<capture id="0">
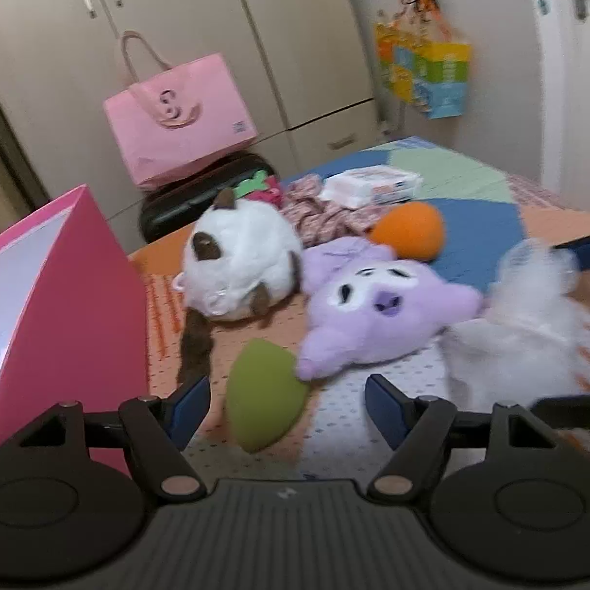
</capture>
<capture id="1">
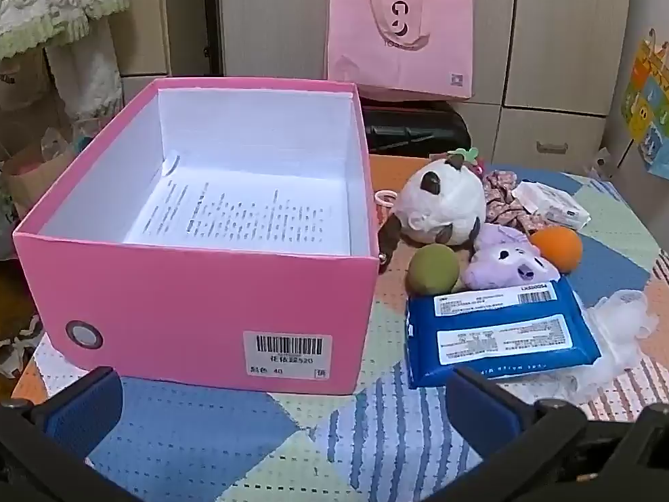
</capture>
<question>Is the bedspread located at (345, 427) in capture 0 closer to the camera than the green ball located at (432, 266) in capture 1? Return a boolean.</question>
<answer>True</answer>
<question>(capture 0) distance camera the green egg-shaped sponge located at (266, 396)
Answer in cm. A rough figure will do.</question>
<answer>Approx. 16 centimeters.</answer>
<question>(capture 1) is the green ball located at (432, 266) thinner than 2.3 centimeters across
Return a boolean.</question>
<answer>False</answer>
